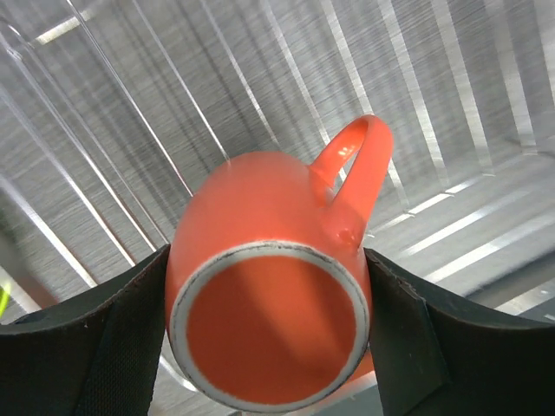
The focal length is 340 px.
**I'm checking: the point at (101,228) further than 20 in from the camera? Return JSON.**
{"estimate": false}

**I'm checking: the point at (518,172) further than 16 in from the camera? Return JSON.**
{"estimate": false}

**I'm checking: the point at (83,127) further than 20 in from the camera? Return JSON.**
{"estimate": false}

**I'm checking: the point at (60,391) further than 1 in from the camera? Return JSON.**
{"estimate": true}

